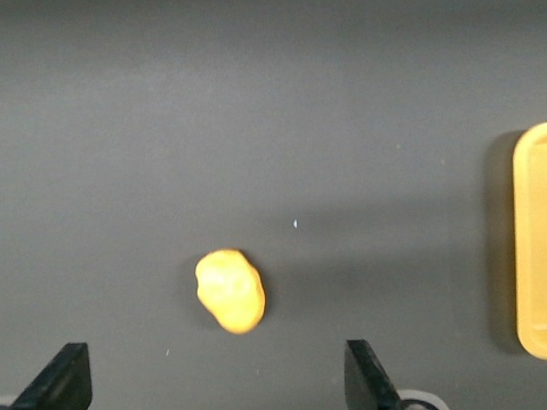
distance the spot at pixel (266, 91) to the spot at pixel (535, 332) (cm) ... 41.7
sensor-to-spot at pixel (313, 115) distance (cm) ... 49.2
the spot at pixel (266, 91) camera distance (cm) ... 48.5
